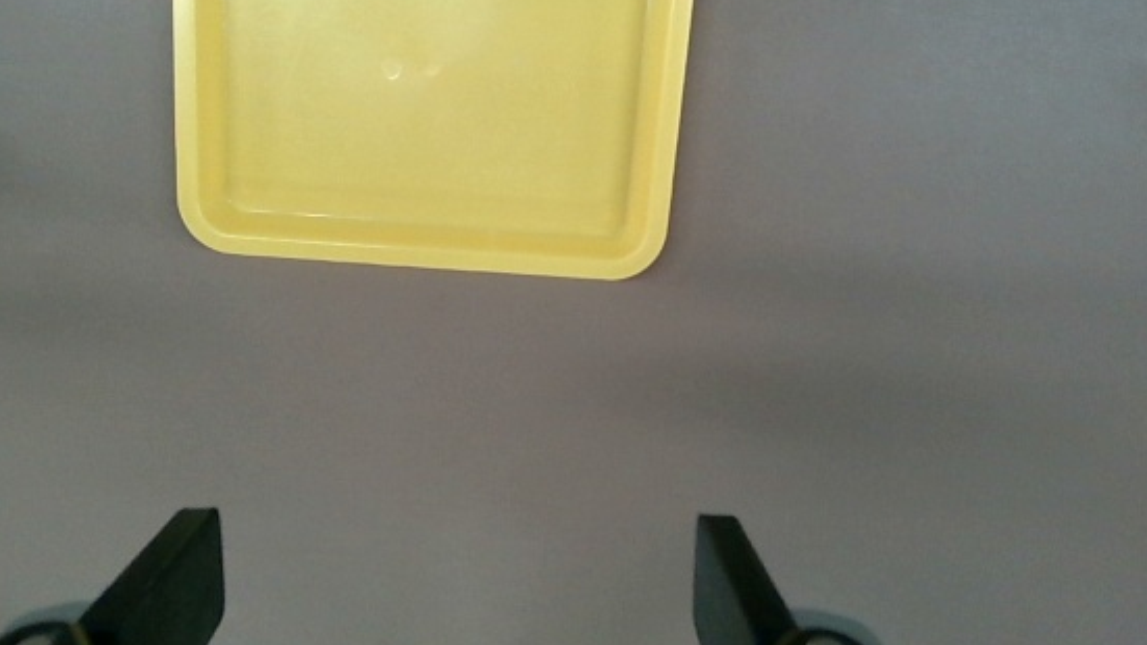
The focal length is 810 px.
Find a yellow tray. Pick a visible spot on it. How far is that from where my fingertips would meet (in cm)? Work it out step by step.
Where the fingertips would meet: pixel (466, 529), depth: about 16.4 cm
Yellow tray: pixel (434, 44), depth: about 55.1 cm
Forward = object depth - fingertip depth = 55.1 - 16.4 = 38.7 cm
Right of the fingertips: about -4.8 cm
Down from the fingertips: about -19.1 cm
Distance = sqrt(forward^2 + right^2 + down^2) = sqrt(38.7^2 + (-4.8)^2 + (-19.1)^2) = 43.4 cm
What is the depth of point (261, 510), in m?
0.624
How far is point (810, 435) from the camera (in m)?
0.607
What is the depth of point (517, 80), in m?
0.557
